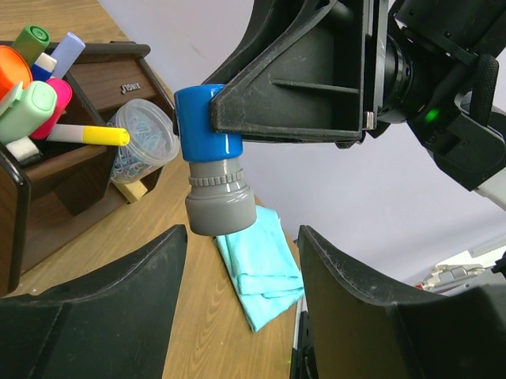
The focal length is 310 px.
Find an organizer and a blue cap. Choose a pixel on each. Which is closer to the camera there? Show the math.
Organizer: pixel (53, 199), depth ≈ 26.5 cm
Blue cap: pixel (202, 145), depth ≈ 12.8 cm
Compare the depths: 12.8 < 26.5
Closer: blue cap
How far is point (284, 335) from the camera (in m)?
0.533
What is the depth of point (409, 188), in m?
0.671
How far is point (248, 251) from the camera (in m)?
0.507
